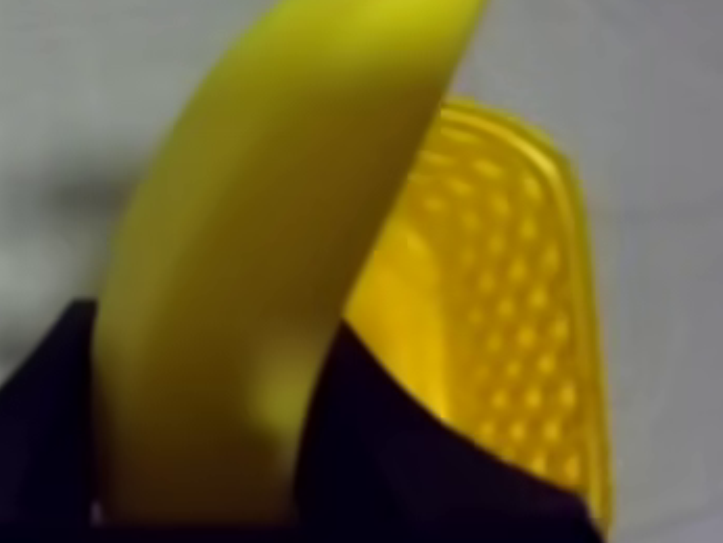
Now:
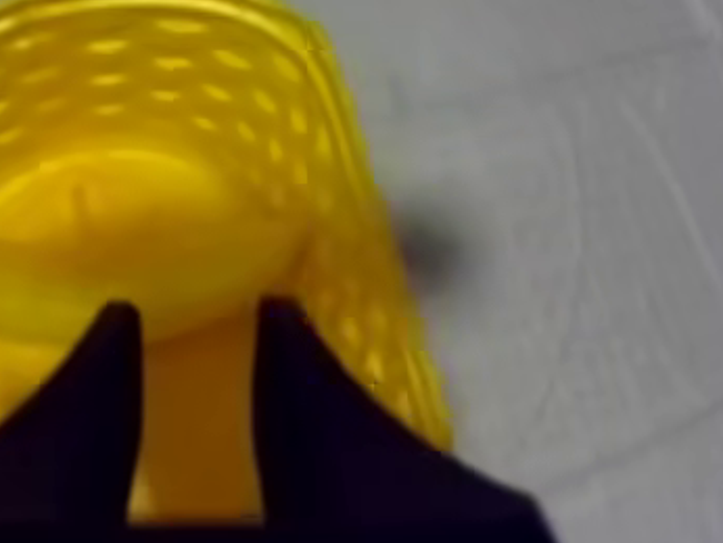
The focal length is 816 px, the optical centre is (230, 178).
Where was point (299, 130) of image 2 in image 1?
[528, 235]
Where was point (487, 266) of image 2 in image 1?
[615, 352]
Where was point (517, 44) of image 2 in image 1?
[666, 170]
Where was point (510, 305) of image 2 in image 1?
[626, 387]
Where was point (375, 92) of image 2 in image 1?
hidden
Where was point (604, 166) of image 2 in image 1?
[713, 283]
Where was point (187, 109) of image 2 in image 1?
[422, 189]
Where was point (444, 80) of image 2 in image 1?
[607, 191]
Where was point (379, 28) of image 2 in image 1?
[565, 136]
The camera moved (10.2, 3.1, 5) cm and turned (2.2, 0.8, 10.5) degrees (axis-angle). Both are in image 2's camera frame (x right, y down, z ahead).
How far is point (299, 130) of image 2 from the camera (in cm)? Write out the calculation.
In image 1: (528, 235)
Lens distortion: too large to triangulate
Depth by eye ≈ 27.8 cm
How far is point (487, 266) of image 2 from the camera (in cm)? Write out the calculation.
In image 1: (615, 352)
Lens distortion: too large to triangulate
Depth by eye ≈ 33.8 cm
